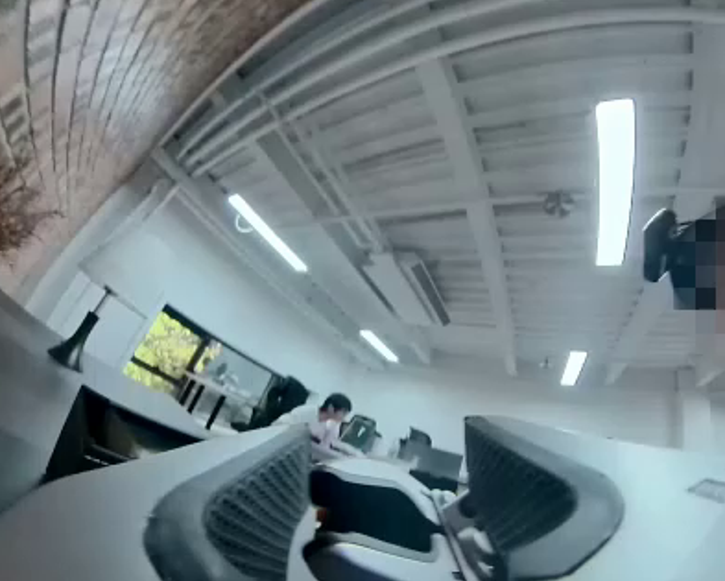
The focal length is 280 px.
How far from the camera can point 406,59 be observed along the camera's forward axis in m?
1.178

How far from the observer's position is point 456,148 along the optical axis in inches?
68.12

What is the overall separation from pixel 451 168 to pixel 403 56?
3.381 ft

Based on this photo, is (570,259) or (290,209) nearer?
(570,259)

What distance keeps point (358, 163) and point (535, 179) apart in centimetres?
148.4

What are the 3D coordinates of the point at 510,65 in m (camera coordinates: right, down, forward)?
(0.877, -1.349, 1.251)

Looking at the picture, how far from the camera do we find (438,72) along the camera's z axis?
1.345m

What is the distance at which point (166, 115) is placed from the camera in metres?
1.397

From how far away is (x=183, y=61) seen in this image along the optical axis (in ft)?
2.370

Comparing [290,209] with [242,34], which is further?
[290,209]

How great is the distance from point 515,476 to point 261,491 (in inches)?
3.27

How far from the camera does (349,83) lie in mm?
1393

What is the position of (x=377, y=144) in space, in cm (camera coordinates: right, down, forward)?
(11.5, -119.3, 210.2)

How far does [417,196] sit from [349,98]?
102.8 cm

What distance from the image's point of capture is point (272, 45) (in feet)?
5.254

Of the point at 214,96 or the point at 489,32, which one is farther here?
the point at 214,96

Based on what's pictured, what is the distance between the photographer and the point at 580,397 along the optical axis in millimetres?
3488
